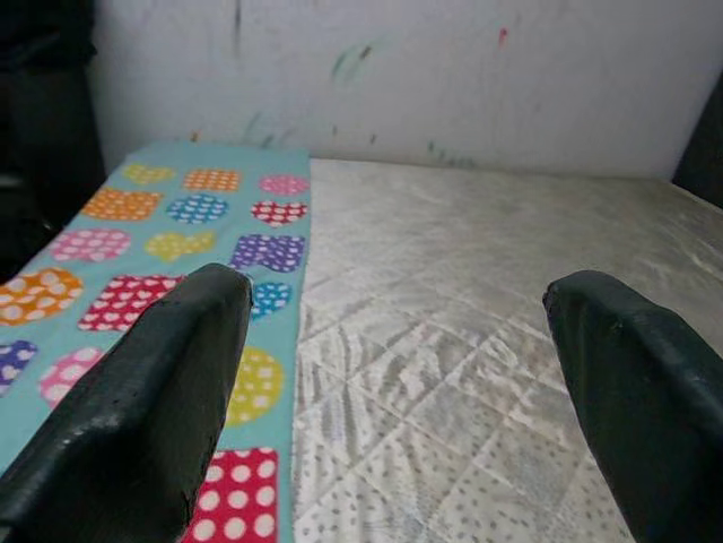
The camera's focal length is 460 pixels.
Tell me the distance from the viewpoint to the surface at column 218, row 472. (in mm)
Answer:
484
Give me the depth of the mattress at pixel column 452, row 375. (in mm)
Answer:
654
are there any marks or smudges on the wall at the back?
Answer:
yes, there are a few
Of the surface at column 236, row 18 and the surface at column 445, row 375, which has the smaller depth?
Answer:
surface at column 445, row 375
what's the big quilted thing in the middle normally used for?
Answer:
it looks like a mattress, which is normally used for sleeping or lying on.
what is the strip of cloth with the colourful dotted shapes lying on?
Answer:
it's lying on the left side of the pale quilted mattress.
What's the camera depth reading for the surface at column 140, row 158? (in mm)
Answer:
1192
